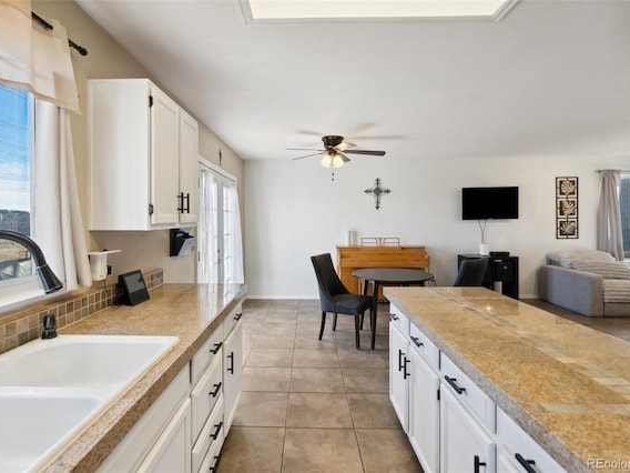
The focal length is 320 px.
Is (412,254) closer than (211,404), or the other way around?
(211,404)

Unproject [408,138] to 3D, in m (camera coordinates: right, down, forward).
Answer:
(1.18, -1.25, 4.10)

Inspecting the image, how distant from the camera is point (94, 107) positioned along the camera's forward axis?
158 cm

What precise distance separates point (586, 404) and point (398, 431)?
1.51 metres

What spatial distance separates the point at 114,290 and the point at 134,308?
178mm

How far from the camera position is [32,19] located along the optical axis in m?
1.18

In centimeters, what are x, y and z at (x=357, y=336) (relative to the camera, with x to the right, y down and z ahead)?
(44, 105, 337)

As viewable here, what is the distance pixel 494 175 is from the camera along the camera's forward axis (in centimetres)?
546

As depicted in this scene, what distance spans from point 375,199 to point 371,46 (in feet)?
11.9

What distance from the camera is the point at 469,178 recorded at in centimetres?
548

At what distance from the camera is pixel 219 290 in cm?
215

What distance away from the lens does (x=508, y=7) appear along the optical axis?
163 cm

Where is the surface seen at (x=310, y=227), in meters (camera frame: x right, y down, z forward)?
(-0.09, -0.16, 5.48)

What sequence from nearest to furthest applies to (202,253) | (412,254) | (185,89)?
1. (185,89)
2. (202,253)
3. (412,254)

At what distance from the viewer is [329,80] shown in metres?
2.40

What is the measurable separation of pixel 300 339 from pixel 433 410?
7.70 ft

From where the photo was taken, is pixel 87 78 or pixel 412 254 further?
pixel 412 254

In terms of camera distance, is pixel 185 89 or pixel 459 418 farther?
pixel 185 89

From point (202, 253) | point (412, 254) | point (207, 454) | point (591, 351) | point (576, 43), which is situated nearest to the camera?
point (591, 351)

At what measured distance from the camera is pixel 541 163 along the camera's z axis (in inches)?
215

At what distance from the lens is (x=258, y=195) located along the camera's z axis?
544cm

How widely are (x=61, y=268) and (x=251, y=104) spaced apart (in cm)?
209

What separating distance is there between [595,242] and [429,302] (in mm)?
5325
